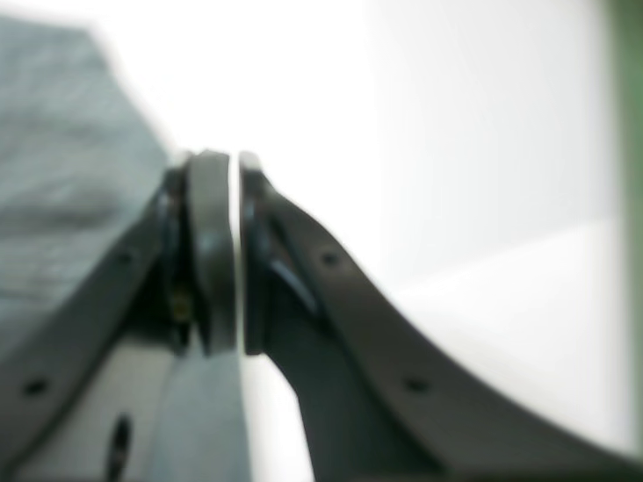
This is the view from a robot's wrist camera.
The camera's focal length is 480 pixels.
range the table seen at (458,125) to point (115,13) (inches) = 6.5
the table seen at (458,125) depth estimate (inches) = 8.9
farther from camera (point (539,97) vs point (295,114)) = point (539,97)
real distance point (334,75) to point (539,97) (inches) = 3.8
